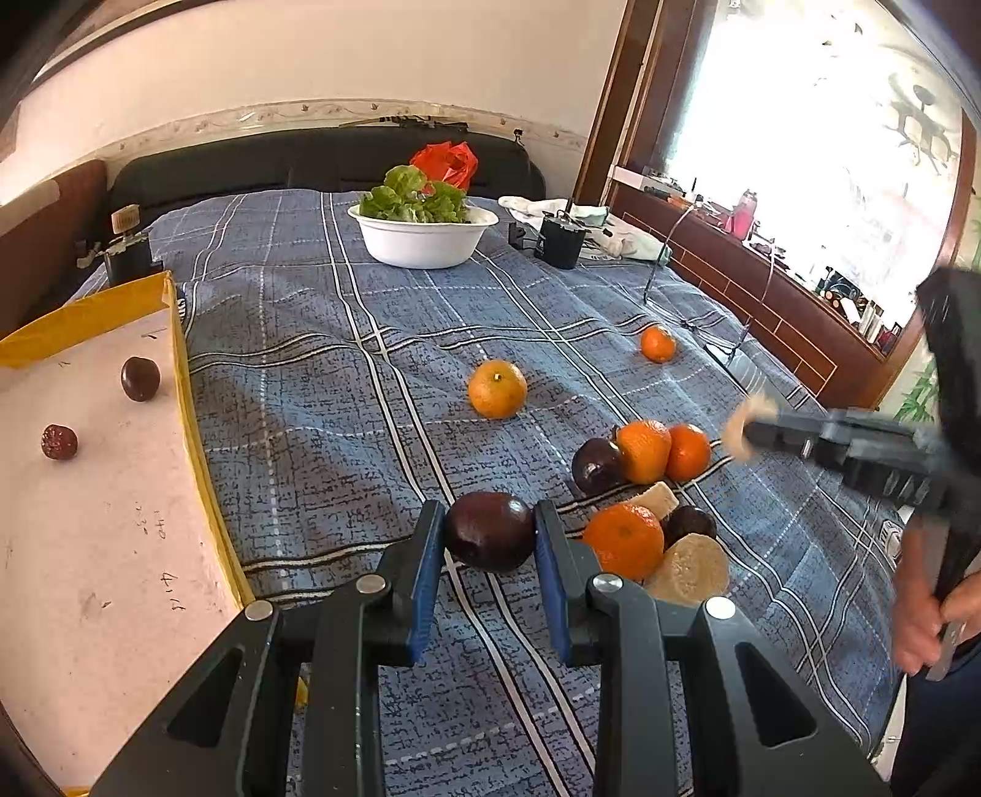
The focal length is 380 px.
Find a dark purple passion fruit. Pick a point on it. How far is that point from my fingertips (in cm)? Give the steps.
Where the fingertips would meet: pixel (488, 511), depth: about 13.1 cm
Dark purple passion fruit: pixel (488, 530), depth: about 10.6 cm
Forward = object depth - fingertip depth = 10.6 - 13.1 = -2.5 cm
Right of the fingertips: about 0.0 cm
Down from the fingertips: about -0.1 cm
Total distance = sqrt(forward^2 + right^2 + down^2) = sqrt((-2.5)^2 + 0.0^2 + (-0.1)^2) = 2.5 cm
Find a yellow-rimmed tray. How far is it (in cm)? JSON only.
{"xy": [183, 381], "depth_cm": 14.4}
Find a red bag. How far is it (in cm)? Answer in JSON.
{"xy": [445, 160], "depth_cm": 91.0}
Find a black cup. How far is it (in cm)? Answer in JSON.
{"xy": [560, 240], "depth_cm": 42.3}
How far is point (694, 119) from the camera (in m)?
1.084
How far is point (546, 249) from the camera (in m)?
0.436
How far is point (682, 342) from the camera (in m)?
0.349
